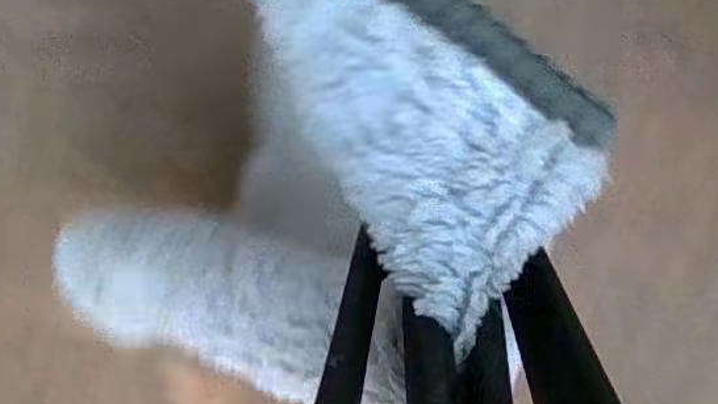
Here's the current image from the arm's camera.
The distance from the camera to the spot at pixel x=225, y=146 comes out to 34.3 cm.
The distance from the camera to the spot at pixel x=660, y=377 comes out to 39.8 cm.
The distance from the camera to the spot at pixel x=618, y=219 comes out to 37.2 cm.
